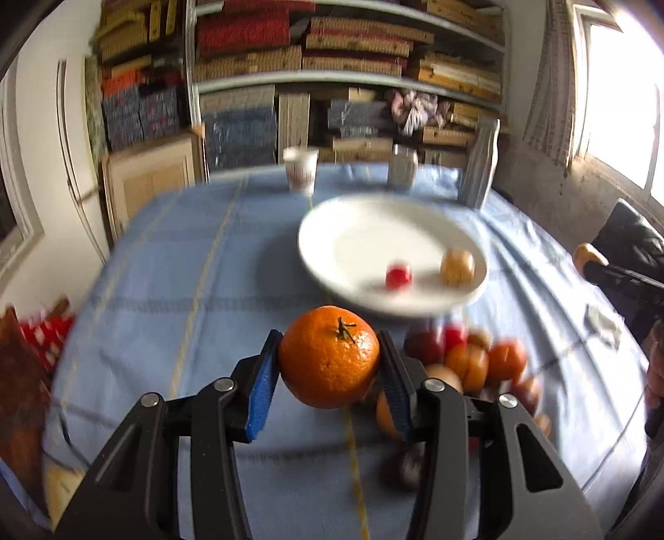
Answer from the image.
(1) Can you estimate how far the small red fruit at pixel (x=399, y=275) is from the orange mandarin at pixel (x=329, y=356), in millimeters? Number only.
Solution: 200
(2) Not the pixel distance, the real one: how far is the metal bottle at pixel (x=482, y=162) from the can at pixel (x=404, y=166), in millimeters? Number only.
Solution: 177
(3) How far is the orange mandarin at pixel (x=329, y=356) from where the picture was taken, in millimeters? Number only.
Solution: 93
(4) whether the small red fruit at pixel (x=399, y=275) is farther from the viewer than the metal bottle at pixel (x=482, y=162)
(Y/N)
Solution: N.
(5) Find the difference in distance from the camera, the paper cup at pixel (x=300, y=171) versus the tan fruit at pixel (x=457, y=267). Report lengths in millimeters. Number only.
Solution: 197
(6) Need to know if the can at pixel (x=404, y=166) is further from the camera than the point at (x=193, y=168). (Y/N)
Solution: N.
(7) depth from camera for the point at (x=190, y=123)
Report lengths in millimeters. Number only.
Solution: 1023
